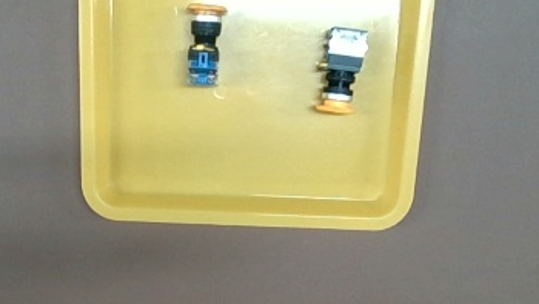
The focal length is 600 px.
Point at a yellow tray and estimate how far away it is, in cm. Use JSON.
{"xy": [239, 152], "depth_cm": 61.5}
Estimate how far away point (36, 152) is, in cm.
61.8
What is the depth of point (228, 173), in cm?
62.1
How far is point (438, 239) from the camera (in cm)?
62.7
